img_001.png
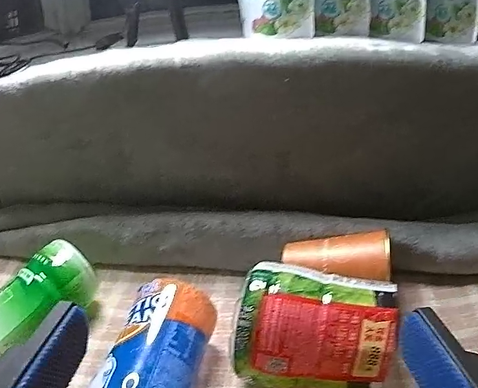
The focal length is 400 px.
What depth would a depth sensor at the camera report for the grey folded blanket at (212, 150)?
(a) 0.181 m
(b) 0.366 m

b

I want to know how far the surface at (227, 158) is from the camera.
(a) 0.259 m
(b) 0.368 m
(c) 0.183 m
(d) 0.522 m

b

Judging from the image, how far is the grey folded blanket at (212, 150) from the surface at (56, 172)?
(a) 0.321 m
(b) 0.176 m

b

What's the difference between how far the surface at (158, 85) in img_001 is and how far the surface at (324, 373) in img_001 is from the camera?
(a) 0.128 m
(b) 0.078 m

a

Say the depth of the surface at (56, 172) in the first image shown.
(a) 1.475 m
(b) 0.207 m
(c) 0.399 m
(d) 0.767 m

c

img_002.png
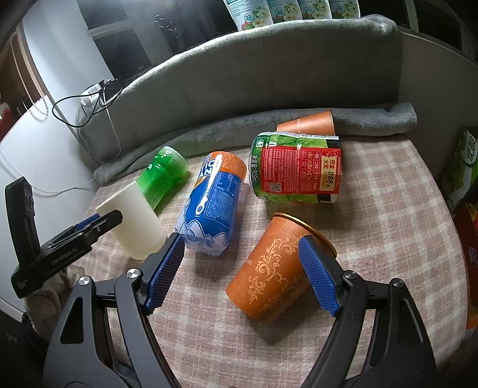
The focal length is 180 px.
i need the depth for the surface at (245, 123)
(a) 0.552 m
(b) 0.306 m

b

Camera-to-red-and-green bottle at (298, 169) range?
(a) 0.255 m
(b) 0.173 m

b

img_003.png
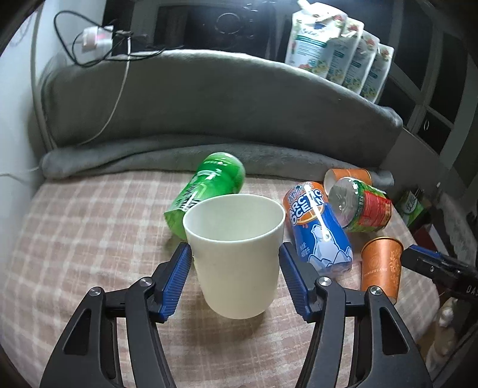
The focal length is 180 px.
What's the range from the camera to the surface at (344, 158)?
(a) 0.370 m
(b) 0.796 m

a

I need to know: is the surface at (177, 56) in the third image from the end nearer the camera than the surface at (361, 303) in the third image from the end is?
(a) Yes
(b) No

b

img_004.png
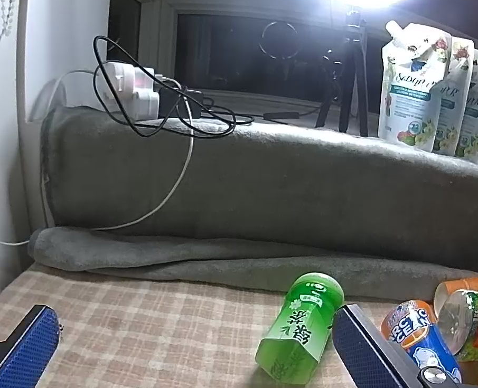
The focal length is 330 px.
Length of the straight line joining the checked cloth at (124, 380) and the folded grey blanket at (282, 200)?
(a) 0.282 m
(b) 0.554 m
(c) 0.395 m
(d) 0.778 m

a

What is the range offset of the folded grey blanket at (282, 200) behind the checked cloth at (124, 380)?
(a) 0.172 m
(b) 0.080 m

a

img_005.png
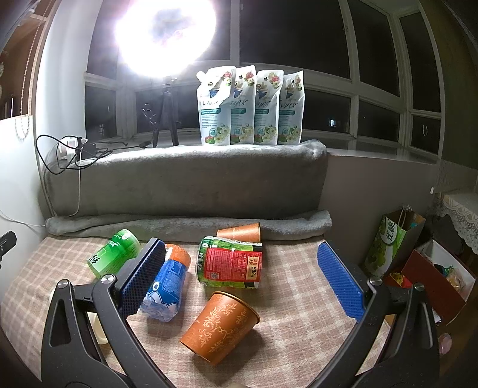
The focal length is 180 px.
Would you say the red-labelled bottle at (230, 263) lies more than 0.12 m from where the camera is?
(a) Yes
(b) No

a

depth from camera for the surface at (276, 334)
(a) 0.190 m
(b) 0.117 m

a

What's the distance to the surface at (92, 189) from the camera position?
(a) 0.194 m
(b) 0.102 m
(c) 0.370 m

c

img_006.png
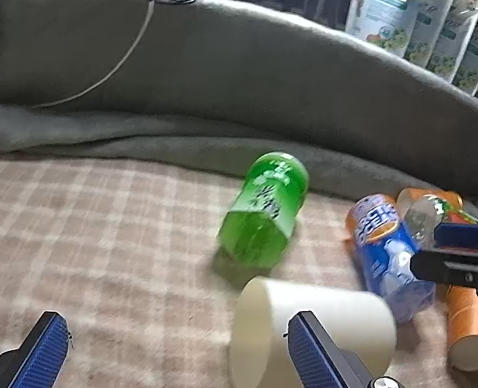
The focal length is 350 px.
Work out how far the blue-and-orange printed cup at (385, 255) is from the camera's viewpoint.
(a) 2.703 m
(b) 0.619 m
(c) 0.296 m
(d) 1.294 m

c

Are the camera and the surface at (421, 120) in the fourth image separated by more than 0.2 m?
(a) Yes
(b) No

a

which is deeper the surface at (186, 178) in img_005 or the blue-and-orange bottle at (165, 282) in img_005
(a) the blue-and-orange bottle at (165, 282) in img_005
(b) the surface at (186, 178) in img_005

b

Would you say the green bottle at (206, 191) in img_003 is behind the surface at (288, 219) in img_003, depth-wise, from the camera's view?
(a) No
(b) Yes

a

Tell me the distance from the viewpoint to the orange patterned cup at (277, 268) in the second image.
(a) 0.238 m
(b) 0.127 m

b

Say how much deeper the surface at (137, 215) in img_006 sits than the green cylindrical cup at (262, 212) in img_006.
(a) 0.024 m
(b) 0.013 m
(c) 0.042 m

c

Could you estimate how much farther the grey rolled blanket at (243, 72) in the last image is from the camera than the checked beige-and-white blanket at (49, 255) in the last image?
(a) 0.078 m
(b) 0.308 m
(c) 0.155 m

c

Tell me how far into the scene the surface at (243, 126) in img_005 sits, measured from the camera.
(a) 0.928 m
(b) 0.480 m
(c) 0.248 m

b

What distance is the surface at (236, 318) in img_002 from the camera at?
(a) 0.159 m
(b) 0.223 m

a

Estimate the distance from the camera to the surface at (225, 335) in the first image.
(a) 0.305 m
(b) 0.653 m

a

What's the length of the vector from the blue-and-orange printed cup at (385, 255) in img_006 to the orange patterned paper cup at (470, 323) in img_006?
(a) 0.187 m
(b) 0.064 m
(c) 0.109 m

c

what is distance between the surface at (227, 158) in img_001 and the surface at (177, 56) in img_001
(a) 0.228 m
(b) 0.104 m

b

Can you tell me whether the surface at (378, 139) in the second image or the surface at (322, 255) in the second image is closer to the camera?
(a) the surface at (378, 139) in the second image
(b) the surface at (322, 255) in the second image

b

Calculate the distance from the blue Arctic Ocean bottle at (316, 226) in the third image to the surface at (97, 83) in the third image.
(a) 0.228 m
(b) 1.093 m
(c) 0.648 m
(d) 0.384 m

d

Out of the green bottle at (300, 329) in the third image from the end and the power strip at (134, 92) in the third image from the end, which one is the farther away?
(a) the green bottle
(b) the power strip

b

